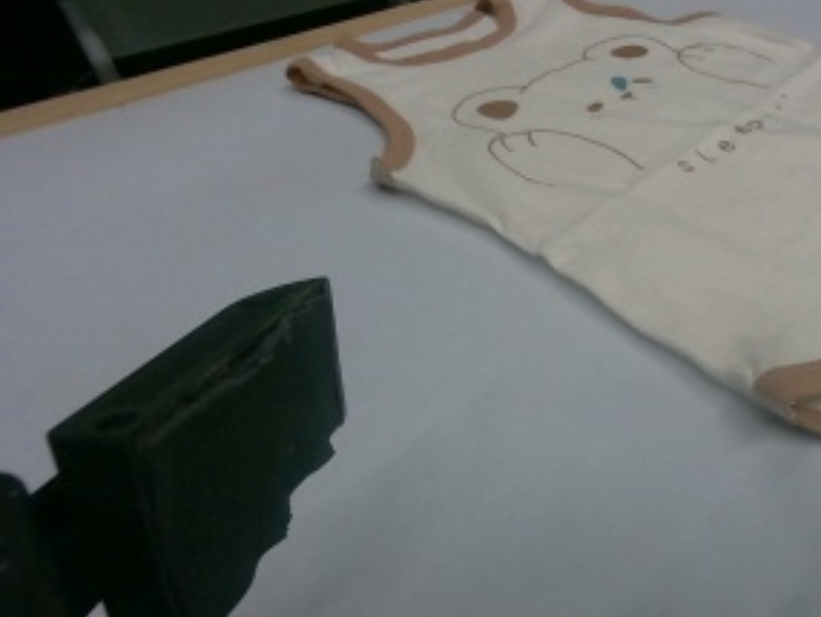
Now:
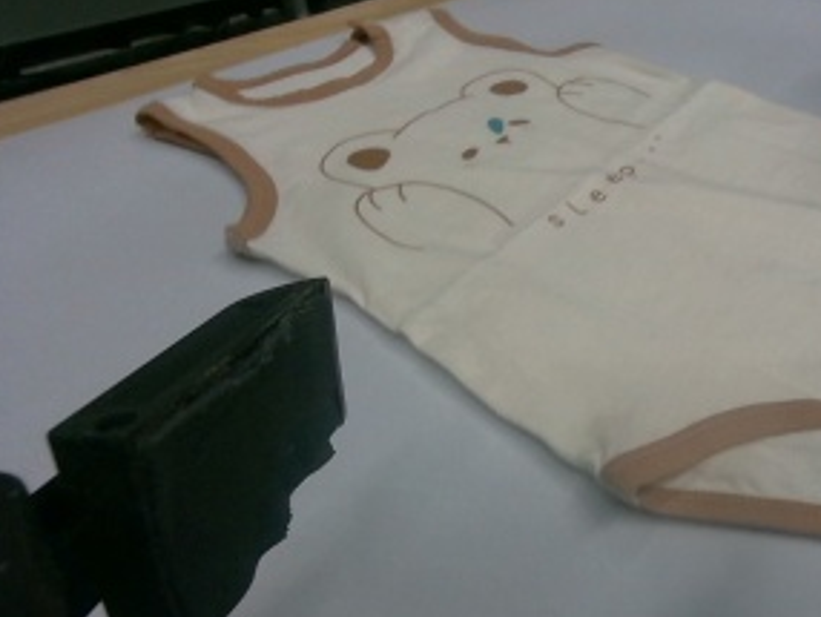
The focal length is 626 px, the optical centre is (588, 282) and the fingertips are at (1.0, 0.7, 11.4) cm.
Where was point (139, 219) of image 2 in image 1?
[290, 155]
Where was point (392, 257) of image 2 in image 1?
[527, 191]
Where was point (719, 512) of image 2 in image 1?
out of view
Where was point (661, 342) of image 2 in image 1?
[804, 277]
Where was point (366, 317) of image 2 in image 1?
[503, 242]
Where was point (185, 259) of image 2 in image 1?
[331, 190]
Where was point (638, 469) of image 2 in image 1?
[792, 385]
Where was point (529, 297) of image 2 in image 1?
[664, 230]
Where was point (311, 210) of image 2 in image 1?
[447, 151]
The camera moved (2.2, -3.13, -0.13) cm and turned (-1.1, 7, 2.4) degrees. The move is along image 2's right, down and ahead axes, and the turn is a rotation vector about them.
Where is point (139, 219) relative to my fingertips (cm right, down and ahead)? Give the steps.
Same point in image 1: (290, 155)
Lens distortion: small
Without the rotation = (290, 155) rotated by (1.1, -7, -2.4) degrees = (182, 148)
Disparity in y = 148 - 219 = -71 px
Pixels from centre = 148 - 282 = -134 px
Depth = (focal length * move down - pixels from centre * move ahead) / disparity = (626 * (-3.13) - (-134) * (-0.13)) / (-71) = (-1959.38 - 17.42) / (-71) = -1976.8 / (-71) = 27.8 cm
Right of the camera ~ -20.2 cm
Down from the camera ~ -2.8 cm
From the fingertips = (right, down, depth) - fingertips = (-20.2, -2.8, 27.8) - (1.0, 0.7, 11.4) = (-21.2, -3.5, 16.4) cm
Would the fingertips close on that exact spot? no
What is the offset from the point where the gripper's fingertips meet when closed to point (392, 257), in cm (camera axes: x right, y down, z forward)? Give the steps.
Same point in image 1: (527, 191)
Lens distortion: small
Without the rotation = (527, 191) rotated by (1.1, -7, -2.4) degrees = (444, 181)
Disparity in y = 181 - 257 = -76 px
Pixels from centre = 181 - 282 = -101 px
Depth = (focal length * move down - pixels from centre * move ahead) / disparity = (626 * (-3.13) - (-101) * (-0.13)) / (-76) = (-1959.38 - 13.13) / (-76) = -1972.51 / (-76) = 26.0 cm
Right of the camera = (x - centre x) * depth / focal length = (392 - 588) * 26.0 / 626 = -8.1 cm
Down from the camera = (y - centre y) * depth / focal length = (257 - 282) * 26.0 / 626 = -1.0 cm
From the fingertips = (right, down, depth) - fingertips = (-8.1, -1.0, 26.0) - (1.0, 0.7, 11.4) = (-9.1, -1.7, 14.6) cm
Would the fingertips close on that exact spot? no
